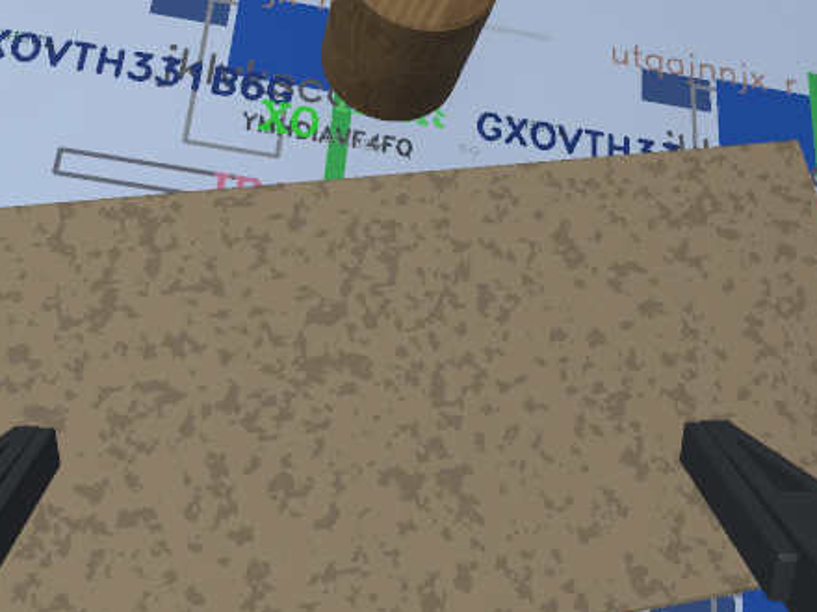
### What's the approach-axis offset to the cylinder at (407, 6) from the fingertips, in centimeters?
12.9

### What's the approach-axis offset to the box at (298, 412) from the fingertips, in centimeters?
4.9

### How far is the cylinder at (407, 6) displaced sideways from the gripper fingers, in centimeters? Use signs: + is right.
+1.1

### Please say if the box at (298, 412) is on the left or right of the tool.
left

